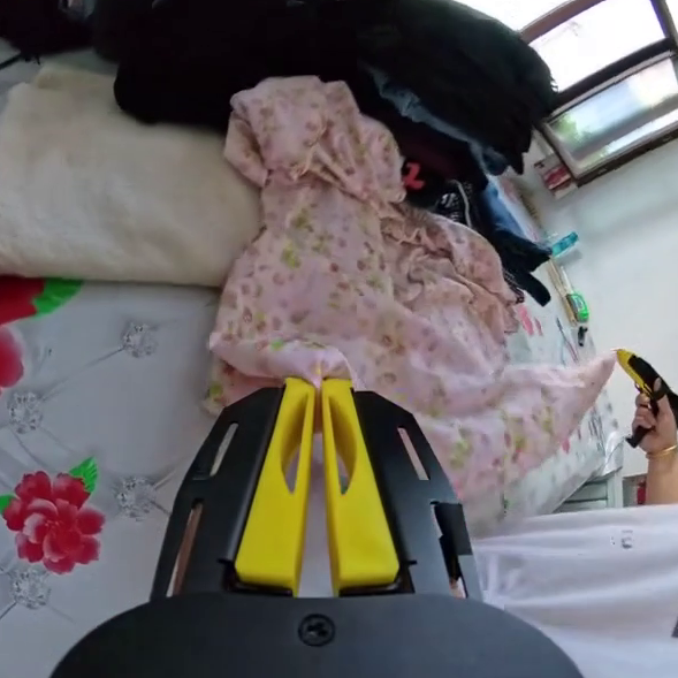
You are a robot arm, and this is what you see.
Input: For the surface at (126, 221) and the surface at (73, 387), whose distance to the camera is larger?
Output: Out of the surface at (126, 221) and the surface at (73, 387), the one further from the camera is the surface at (126, 221).
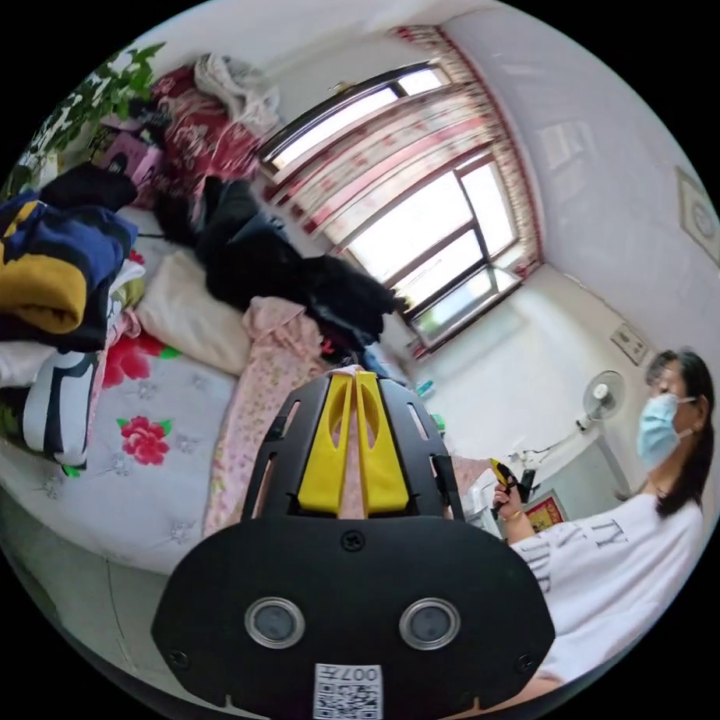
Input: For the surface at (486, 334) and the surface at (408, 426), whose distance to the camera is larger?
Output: Out of the surface at (486, 334) and the surface at (408, 426), the one further from the camera is the surface at (486, 334).
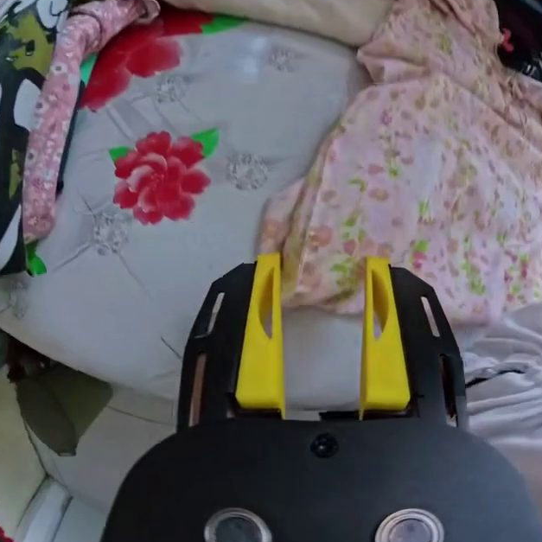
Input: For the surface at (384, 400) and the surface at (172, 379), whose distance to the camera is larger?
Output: Out of the surface at (384, 400) and the surface at (172, 379), the one further from the camera is the surface at (172, 379).
